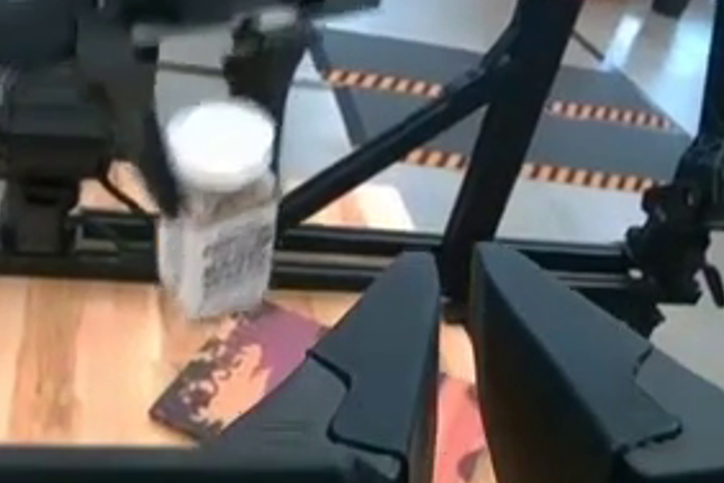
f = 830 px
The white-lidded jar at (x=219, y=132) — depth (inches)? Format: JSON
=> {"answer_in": 14.0}
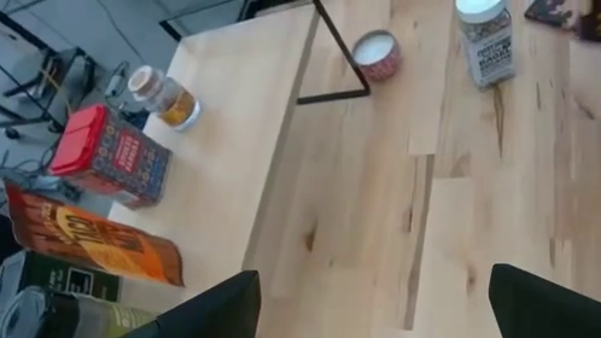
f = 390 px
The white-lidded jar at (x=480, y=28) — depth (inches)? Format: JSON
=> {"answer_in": 14.6}
